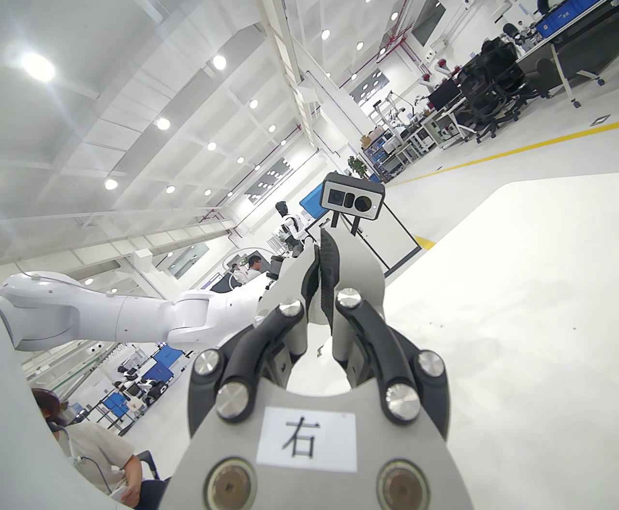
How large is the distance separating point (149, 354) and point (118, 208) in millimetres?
3519

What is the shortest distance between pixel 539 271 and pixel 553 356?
0.127 metres

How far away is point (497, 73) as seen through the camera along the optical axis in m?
3.339

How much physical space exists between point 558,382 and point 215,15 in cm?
435.9

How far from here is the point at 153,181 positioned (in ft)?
15.022

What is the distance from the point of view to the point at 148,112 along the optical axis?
3.267 metres

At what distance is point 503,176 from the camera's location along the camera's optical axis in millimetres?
2255

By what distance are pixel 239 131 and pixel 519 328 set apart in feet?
20.097

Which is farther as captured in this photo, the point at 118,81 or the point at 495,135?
the point at 495,135

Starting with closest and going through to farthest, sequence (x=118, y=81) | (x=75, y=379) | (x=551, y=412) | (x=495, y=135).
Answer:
(x=551, y=412)
(x=118, y=81)
(x=495, y=135)
(x=75, y=379)

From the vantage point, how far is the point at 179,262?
6650 mm

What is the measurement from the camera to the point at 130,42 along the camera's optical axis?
7.883 feet

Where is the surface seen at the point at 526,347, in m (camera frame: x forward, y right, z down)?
(0.233, 0.225, 0.108)

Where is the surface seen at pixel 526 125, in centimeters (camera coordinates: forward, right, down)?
(277.0, 270.7, -154.6)

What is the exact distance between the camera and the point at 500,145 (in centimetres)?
293.7

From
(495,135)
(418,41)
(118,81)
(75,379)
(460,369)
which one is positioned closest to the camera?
(460,369)

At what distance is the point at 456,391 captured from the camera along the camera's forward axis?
255 millimetres

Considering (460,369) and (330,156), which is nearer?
(460,369)

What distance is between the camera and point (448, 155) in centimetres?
460.7

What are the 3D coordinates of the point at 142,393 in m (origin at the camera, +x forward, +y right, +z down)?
(4.912, -3.966, 3.409)

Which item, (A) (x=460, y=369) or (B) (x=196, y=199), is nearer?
(A) (x=460, y=369)

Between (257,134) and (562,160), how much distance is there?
18.829 feet

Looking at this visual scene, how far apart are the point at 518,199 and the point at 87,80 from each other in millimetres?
4148
